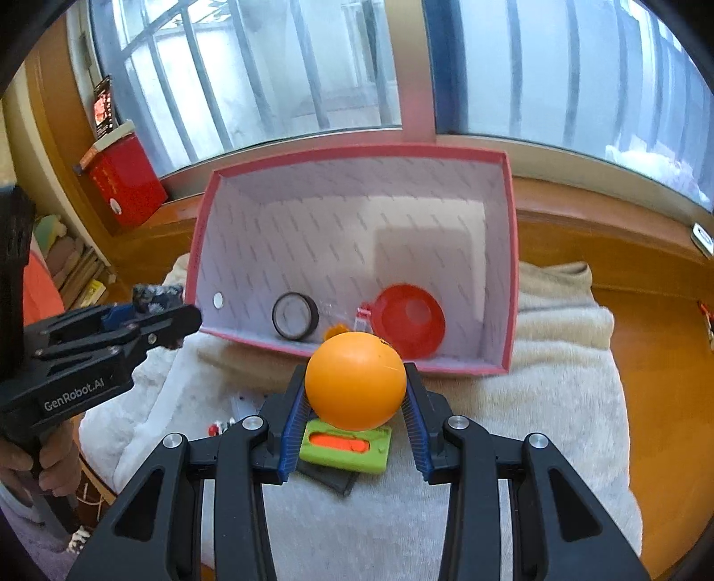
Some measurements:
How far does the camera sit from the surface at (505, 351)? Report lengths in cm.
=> 16.4 cm.
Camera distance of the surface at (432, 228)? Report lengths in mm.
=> 262 mm.
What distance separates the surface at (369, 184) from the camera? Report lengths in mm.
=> 257 mm.
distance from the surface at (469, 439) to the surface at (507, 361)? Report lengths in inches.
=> 4.4 in.
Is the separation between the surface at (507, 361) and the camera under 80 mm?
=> No.
